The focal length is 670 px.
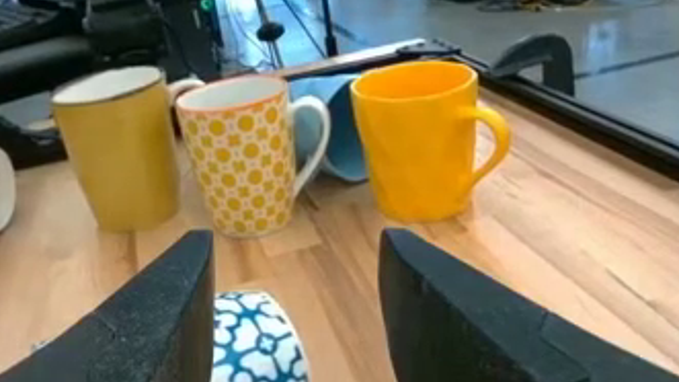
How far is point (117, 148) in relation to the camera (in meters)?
0.487

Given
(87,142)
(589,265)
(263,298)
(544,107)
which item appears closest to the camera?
(263,298)

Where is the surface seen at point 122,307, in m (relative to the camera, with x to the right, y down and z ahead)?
(-0.025, 0.013, 0.074)

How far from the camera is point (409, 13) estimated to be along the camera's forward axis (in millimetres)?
4895

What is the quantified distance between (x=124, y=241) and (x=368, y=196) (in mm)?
199

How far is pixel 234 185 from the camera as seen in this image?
47.4 cm

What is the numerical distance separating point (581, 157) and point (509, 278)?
18.5 cm

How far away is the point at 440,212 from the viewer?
19.46 inches

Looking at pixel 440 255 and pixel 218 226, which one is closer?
pixel 440 255

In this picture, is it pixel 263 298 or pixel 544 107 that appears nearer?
pixel 263 298

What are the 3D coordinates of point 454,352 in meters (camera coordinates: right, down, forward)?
(0.013, 0.019, 0.082)

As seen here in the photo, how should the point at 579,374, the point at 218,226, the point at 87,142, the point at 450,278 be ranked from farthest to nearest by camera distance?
the point at 218,226 > the point at 87,142 > the point at 450,278 > the point at 579,374

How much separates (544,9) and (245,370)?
4.724m

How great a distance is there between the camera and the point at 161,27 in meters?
0.681

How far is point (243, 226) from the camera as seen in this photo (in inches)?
19.57

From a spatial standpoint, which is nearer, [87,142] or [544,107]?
[87,142]

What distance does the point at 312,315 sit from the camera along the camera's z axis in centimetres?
41.0

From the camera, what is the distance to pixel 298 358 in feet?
0.973

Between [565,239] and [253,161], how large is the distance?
212 mm

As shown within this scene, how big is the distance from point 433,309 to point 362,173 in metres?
0.479

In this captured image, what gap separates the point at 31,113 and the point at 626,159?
32.29 inches

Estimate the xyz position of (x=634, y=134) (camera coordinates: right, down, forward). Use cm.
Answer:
(22.7, -4.6, 55.3)

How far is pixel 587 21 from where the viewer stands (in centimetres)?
423.2
